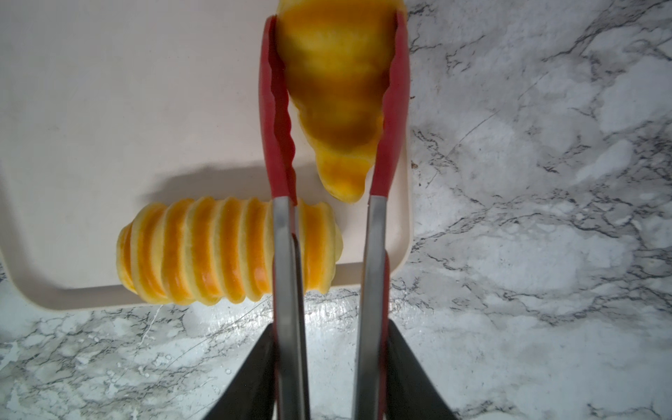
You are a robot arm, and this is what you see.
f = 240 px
Is the spot at <396, 278> or is the spot at <403, 353> the farther one from the camera? Use a full sentence.
Answer: As for the spot at <396, 278> and the spot at <403, 353>, the farther away is the spot at <396, 278>.
Determine whether the spot at <450, 313> or the spot at <368, 107> is closer to the camera. Use a full sentence.
Answer: Weighing the spot at <450, 313> against the spot at <368, 107> for camera distance, the nearer is the spot at <368, 107>.
Need depth of the spot at <377, 23> from the camera. Use a full sentence.
Answer: The camera is separated from the spot at <377, 23> by 10.4 centimetres.
How far back from the lens is the spot at <282, 119>? Use a full sentence.
Answer: The camera sees the spot at <282, 119> at a depth of 10.8 centimetres.
i need the depth for the spot at <544, 196>
Use a full sentence.
Answer: Seen from the camera, the spot at <544, 196> lies at a depth of 17.1 centimetres.
